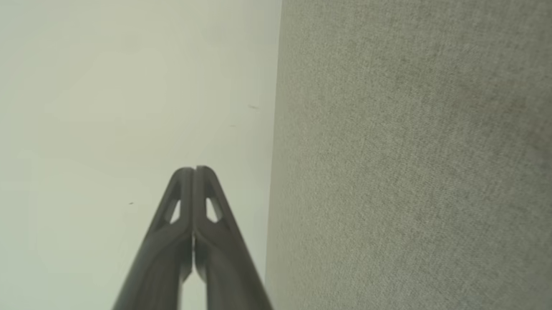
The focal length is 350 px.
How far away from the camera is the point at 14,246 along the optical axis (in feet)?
1.888

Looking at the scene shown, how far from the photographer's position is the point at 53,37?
1.691 ft

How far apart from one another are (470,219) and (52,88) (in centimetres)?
60.3

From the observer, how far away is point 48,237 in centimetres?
59.0

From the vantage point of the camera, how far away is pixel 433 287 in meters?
0.200

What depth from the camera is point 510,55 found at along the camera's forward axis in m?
0.159

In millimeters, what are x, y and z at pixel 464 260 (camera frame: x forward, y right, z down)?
(182, 88, 50)

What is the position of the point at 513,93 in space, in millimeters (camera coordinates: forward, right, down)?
(159, 94, -24)

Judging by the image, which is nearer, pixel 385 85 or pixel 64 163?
pixel 385 85

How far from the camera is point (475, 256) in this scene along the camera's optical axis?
17.6 centimetres

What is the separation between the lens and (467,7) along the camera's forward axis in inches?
6.98

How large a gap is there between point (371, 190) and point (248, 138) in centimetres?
42.4

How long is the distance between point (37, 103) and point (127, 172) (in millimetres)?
193

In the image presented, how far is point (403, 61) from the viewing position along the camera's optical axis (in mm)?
219

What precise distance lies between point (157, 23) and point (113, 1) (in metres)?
0.075

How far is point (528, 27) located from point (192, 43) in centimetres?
50.0

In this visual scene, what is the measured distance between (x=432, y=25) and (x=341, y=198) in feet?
0.462

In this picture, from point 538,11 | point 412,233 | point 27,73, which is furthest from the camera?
point 27,73

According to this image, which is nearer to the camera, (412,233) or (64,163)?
(412,233)

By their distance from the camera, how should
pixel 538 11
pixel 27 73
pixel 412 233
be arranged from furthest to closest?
pixel 27 73
pixel 412 233
pixel 538 11

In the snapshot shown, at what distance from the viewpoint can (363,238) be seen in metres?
0.261

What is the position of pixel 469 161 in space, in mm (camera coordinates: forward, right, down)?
(179, 87, 3)

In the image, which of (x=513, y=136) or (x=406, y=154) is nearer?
(x=513, y=136)
